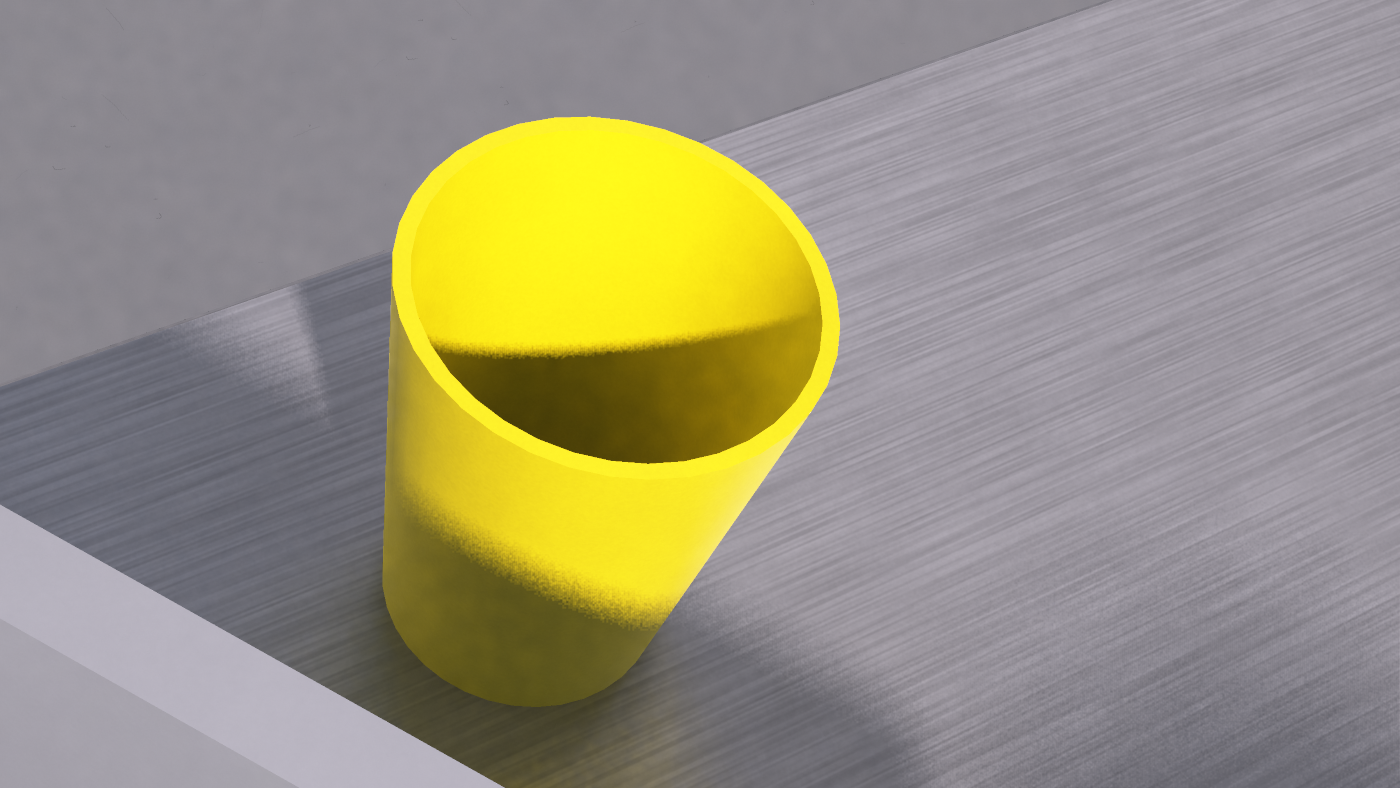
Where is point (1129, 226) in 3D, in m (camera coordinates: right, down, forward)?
(0.094, -0.037, 0.635)

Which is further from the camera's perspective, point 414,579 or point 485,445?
point 414,579

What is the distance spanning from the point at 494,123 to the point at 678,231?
3.683 ft

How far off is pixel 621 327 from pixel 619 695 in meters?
0.07

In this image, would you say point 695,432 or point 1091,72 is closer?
point 695,432

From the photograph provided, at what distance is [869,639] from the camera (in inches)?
21.85

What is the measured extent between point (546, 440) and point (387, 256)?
0.06 metres

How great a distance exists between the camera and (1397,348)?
2.073 feet

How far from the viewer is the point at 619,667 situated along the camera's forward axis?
528mm

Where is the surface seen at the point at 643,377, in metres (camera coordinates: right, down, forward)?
(-0.010, -0.003, 0.531)

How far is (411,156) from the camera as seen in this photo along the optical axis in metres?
1.59

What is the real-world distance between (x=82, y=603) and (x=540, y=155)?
0.18 m

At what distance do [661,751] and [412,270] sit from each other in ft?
0.36

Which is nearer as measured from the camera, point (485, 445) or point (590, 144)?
point (485, 445)

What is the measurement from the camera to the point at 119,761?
1.091 ft

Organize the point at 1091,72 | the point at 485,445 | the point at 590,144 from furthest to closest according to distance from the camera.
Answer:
the point at 1091,72, the point at 590,144, the point at 485,445

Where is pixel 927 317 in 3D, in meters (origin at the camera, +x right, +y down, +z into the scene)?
(0.047, -0.016, 0.606)

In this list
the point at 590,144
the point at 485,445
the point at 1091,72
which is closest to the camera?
the point at 485,445

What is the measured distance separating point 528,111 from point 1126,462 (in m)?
1.06

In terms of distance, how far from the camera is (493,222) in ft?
1.64

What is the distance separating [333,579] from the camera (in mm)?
536

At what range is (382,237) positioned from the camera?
1.55m

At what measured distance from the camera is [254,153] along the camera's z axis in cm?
156.5
